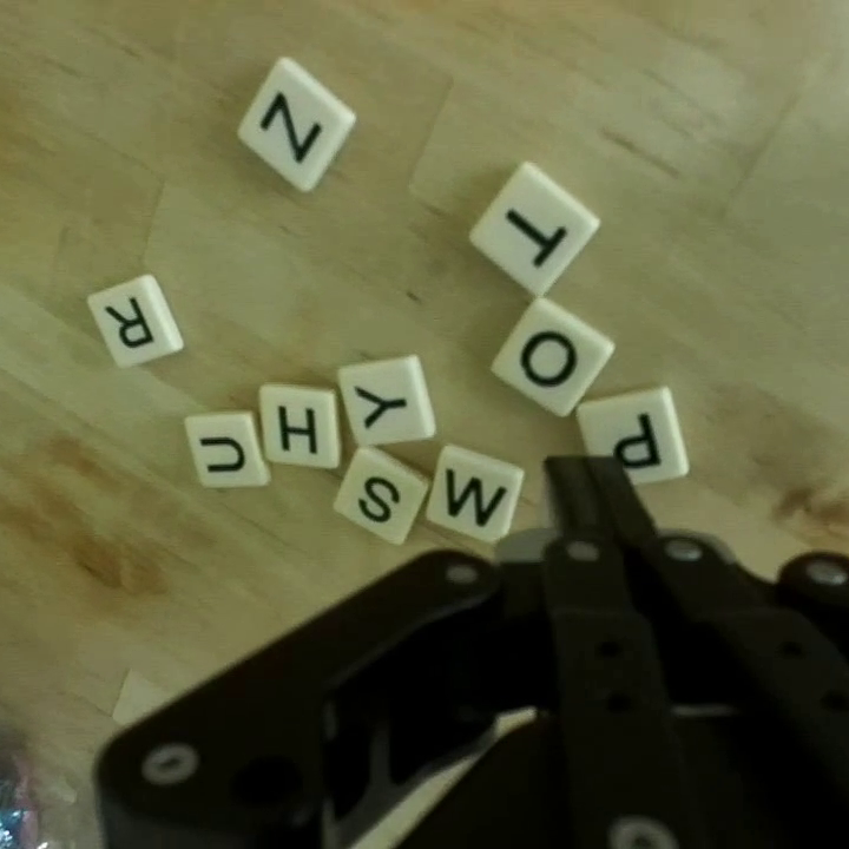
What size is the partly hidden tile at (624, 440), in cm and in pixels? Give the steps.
True span ≈ 1.9 cm
Edges: (586, 448), (679, 430)
Span in pixels = sqrt((679 - 586)^2 + (448 - 430)^2) = 95 px
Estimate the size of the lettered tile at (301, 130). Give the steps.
True span ≈ 2.0 cm
Edges: (257, 94), (334, 156)
Span in pixels = sqrt((334 - 257)^2 + (156 - 94)^2) = 99 px
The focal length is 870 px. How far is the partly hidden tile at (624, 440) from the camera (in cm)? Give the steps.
Depth = focal length * true span / span in pixels = 870 * 1.9 / 95 = 17.4 cm
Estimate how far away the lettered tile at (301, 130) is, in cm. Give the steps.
Depth = focal length * true span / span in pixels = 870 * 2.0 / 99 = 17.6 cm
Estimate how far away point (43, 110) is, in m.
0.194
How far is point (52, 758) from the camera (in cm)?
28.3
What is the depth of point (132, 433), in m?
0.221
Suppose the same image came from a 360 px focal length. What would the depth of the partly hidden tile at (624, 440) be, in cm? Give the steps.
Depth = focal length * true span / span in pixels = 360 * 1.9 / 95 = 7.2 cm
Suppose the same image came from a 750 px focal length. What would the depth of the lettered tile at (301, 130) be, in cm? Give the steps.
Depth = focal length * true span / span in pixels = 750 * 2.0 / 99 = 15.2 cm
